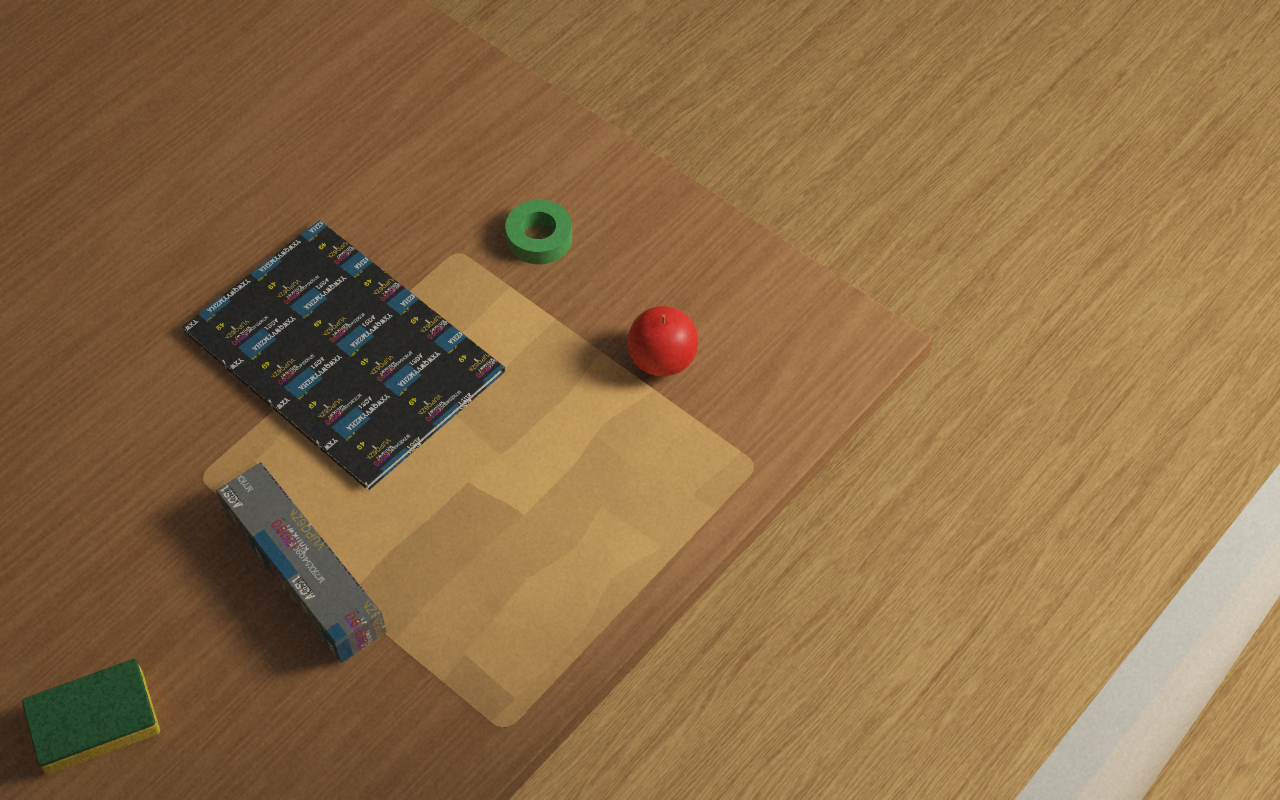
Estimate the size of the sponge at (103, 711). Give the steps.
True span ≈ 9.3 cm
Opposite edges: (31, 738), (149, 695)
Span in pixels = sqrt((149 - 31)^2 + (738 - 695)^2) = 126 px
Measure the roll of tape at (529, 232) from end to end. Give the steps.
True span ≈ 5.9 cm
Opposite edges: (506, 232), (571, 232)
Span in pixels = 571 - 506 = 65 px
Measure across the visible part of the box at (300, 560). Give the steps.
True span ≈ 4.8 cm
Opposite edges: (277, 579), (325, 542)
Span in pixels = sqrt((325 - 277)^2 + (579 - 542)^2) = 61 px
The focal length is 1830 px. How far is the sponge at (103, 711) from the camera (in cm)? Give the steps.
Depth = focal length * true span / span in pixels = 1830 * 9.3 / 126 = 135.1 cm
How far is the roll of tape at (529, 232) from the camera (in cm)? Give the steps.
Depth = focal length * true span / span in pixels = 1830 * 5.9 / 65 = 166.1 cm
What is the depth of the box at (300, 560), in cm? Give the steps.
Depth = focal length * true span / span in pixels = 1830 * 4.8 / 61 = 144.0 cm
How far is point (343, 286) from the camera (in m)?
1.646
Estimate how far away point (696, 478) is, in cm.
155.2
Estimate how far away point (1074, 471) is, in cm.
253.9
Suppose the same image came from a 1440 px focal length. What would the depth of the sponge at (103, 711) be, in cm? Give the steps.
Depth = focal length * true span / span in pixels = 1440 * 9.3 / 126 = 106.3 cm
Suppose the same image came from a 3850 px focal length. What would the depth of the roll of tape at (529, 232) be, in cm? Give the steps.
Depth = focal length * true span / span in pixels = 3850 * 5.9 / 65 = 349.5 cm
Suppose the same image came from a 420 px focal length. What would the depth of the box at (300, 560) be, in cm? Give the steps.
Depth = focal length * true span / span in pixels = 420 * 4.8 / 61 = 33.0 cm
